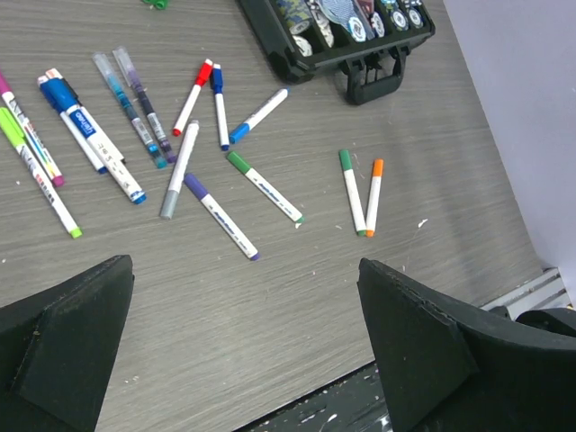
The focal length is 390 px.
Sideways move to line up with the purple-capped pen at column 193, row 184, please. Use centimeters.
left: 6.0 centimeters
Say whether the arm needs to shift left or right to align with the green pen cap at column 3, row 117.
left
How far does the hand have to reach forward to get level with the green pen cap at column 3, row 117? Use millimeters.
~220 millimeters
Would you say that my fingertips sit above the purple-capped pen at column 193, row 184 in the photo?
no
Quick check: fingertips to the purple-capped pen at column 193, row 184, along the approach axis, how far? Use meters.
~0.223 meters
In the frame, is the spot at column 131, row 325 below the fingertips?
yes
